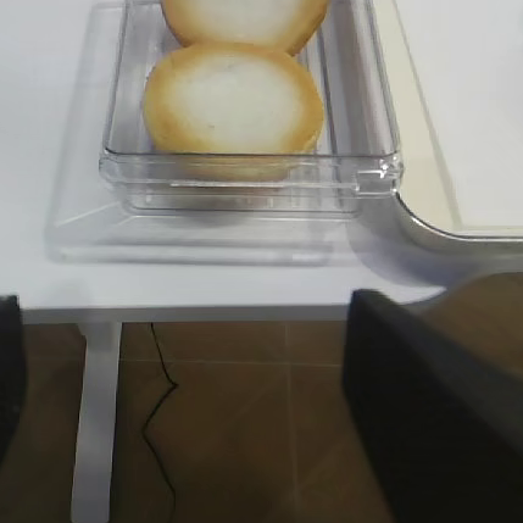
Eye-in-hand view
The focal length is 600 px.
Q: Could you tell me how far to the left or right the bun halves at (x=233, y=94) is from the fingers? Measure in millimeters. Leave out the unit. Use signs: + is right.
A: 30
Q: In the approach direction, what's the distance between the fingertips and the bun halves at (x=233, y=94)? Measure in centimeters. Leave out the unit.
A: 20.9
